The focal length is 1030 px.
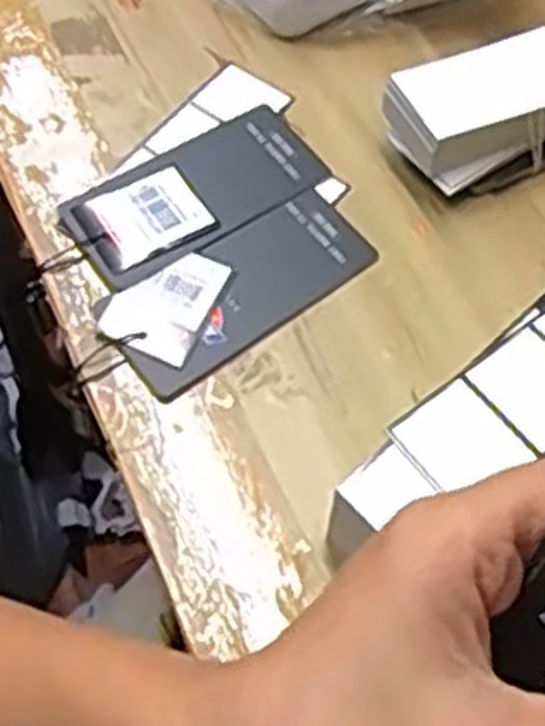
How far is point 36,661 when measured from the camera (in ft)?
0.921

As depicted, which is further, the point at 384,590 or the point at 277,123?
the point at 277,123

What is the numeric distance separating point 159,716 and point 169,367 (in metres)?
0.161

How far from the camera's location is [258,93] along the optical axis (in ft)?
1.510

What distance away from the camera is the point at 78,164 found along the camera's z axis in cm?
43.3

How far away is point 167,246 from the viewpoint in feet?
1.353

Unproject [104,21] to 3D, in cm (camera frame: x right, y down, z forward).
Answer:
(-8.1, -16.4, 47.3)

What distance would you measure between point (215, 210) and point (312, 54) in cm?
10.8

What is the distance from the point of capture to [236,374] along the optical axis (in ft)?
1.296

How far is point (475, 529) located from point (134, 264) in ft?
0.714

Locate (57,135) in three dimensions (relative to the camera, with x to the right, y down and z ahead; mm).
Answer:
(-95, -100, 440)

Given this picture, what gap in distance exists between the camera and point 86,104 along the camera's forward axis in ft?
1.478

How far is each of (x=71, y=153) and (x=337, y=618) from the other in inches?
10.54

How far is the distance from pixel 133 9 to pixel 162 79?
4.9cm

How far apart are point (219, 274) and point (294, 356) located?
0.146ft

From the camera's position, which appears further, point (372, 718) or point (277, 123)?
point (277, 123)

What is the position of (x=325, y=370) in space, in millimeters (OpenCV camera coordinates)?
(19, 2, 399)

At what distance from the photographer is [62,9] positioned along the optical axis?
47.5 cm

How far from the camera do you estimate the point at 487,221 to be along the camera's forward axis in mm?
437

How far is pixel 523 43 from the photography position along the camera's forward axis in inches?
17.01
